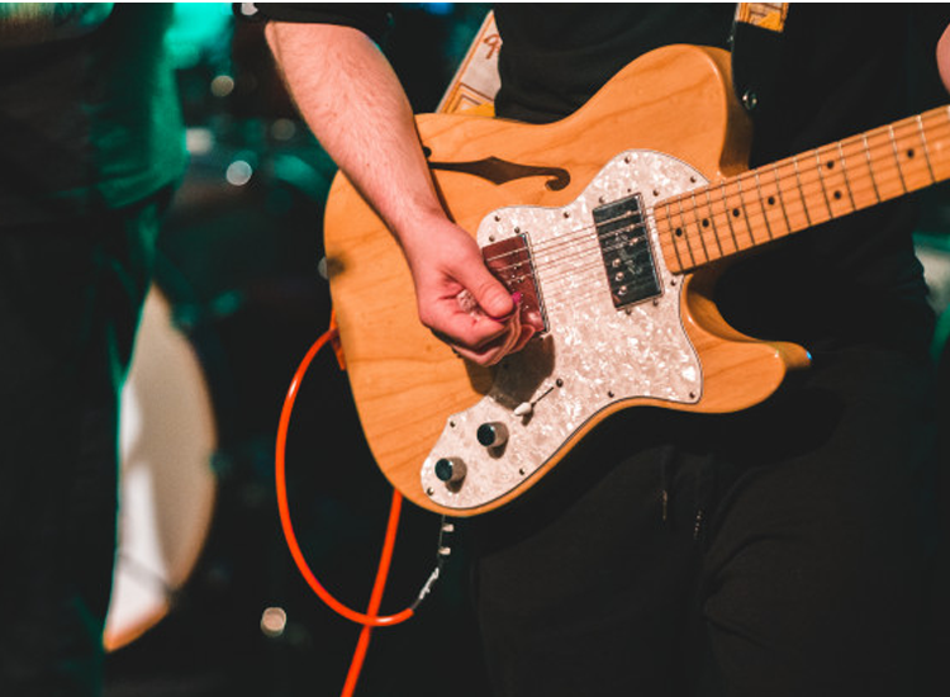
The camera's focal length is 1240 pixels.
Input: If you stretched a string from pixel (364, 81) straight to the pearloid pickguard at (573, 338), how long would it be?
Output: About 293 mm.
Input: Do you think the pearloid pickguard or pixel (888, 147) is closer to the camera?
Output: Pixel (888, 147).
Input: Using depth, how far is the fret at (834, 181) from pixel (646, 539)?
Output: About 307 mm.
